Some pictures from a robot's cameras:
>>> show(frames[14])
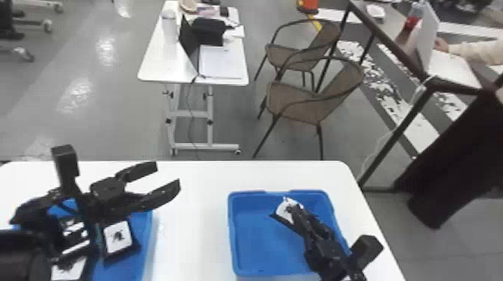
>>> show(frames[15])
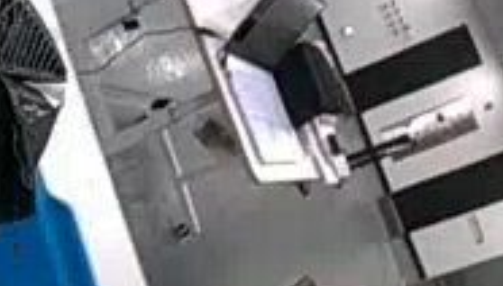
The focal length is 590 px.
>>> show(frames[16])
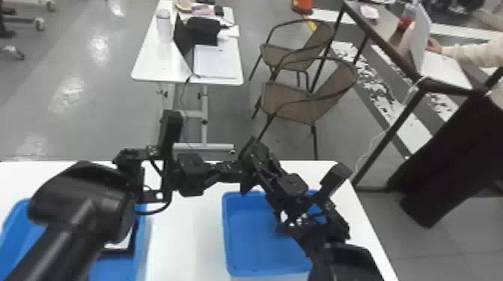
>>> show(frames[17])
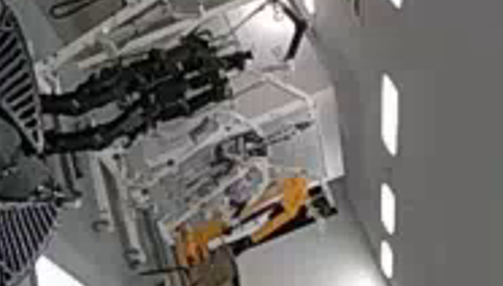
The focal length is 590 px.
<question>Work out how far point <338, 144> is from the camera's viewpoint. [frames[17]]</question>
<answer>Around 7.33 m</answer>
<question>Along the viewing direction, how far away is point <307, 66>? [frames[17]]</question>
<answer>Around 6.42 m</answer>
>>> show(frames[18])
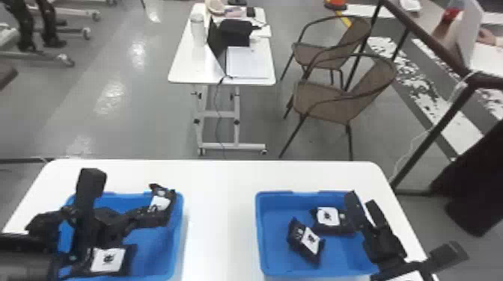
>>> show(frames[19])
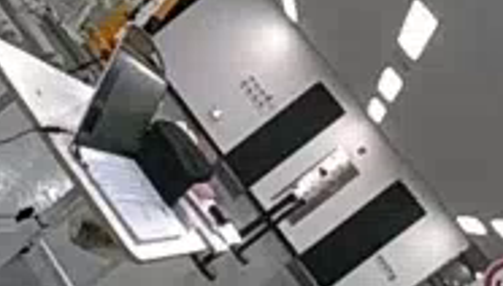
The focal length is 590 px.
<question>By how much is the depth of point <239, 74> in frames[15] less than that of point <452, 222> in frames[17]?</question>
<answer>4.06 m</answer>
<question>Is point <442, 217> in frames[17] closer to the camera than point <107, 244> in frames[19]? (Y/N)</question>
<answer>N</answer>
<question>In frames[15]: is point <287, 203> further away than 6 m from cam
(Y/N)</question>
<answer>N</answer>
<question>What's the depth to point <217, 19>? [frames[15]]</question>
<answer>Around 1.29 m</answer>
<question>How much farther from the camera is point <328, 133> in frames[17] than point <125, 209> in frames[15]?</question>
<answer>5.03 m</answer>
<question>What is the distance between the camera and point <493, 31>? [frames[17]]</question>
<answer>Around 3.41 m</answer>
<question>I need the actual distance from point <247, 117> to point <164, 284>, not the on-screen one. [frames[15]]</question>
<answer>Around 1.19 m</answer>
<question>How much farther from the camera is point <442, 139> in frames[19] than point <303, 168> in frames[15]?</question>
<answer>5.55 m</answer>
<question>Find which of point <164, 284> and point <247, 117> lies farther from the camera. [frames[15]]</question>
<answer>Point <164, 284></answer>
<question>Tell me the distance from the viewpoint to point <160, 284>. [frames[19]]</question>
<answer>Around 3.76 m</answer>
